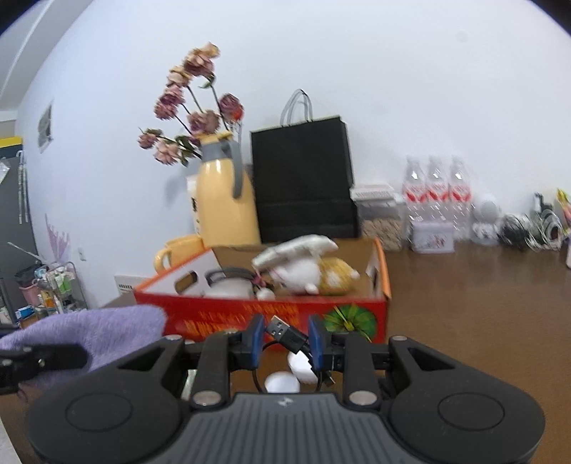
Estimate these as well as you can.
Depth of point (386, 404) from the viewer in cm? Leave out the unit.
5.4
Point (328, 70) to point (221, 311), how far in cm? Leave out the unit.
69.8
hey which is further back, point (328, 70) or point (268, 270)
point (328, 70)
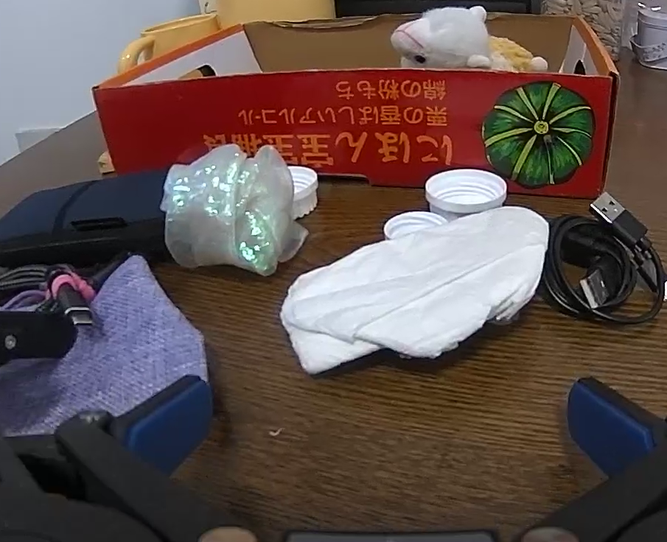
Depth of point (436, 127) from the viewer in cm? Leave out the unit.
27.9
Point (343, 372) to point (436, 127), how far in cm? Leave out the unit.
14.9
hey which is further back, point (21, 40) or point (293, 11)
point (21, 40)
